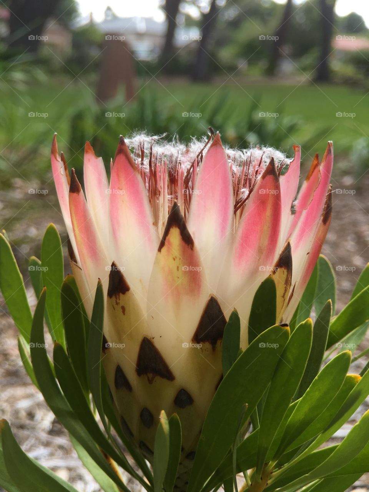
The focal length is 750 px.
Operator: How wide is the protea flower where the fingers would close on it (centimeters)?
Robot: 9.5 cm.
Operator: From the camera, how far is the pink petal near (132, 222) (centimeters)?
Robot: 23.6 cm.
